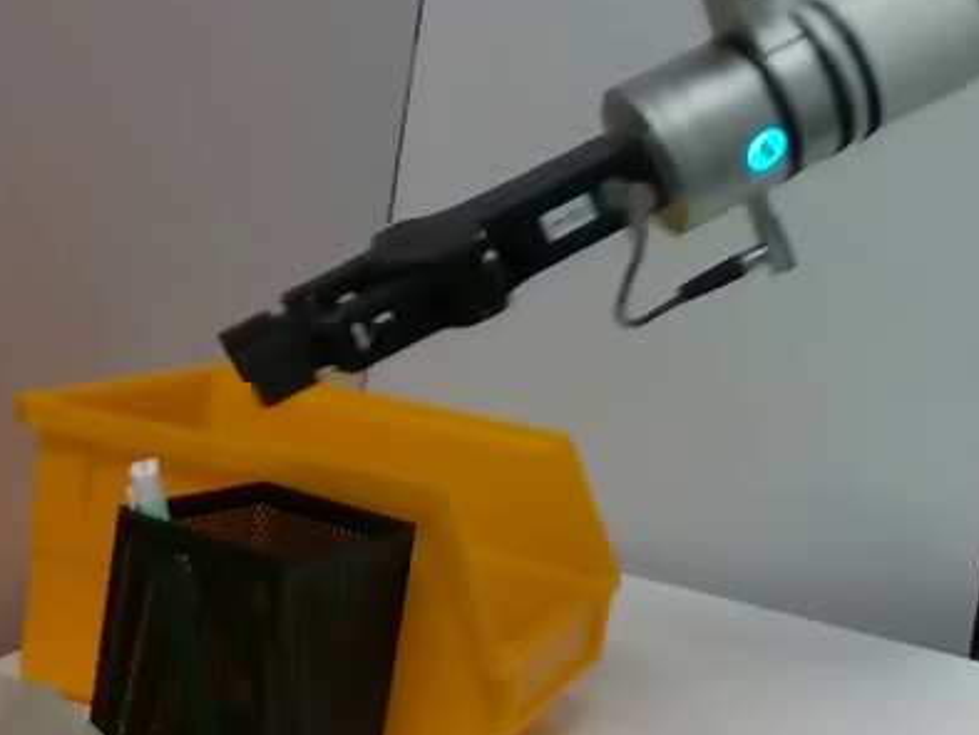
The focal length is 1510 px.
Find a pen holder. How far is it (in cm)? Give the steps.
Pixel: (257, 661)
Opposite edges: (100, 655), (387, 696)
Apparent size = sqrt((387 - 100)^2 + (696 - 655)^2) = 290 px
Physical size: about 9.6 cm
Distance = focal length * physical size / apparent size = 1510 * 9.6 / 290 = 50.0 cm
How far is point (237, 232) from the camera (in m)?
0.806
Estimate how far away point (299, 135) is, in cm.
84.3
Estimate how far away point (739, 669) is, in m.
0.767
